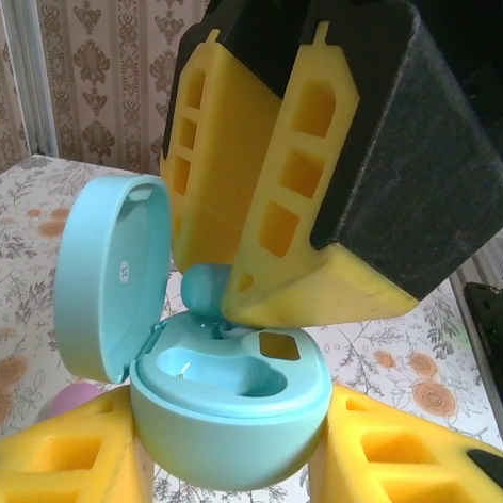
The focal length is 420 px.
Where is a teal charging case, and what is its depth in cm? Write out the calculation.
Pixel: (230, 400)
Opposite edges: (67, 223), (298, 468)
Span in the image = √((298 - 67)² + (468 - 223)²) = 337 px
True span ≈ 5.6 cm
Depth = focal length · true span / span in the image = 420 · 5.6 / 337 = 7.0 cm
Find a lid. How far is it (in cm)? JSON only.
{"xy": [128, 221], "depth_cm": 8.8}
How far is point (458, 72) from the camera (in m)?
0.079
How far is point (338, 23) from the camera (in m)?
0.069
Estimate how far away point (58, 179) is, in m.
0.690
